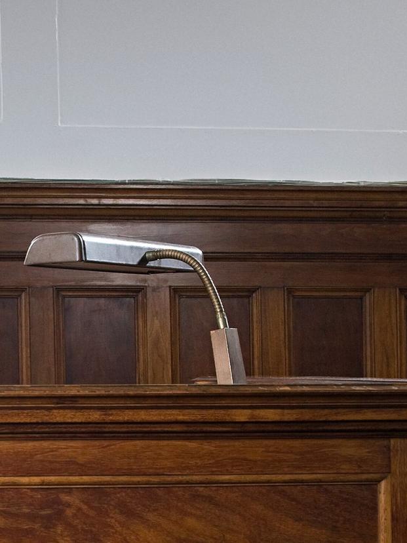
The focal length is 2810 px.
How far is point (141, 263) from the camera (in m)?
4.854
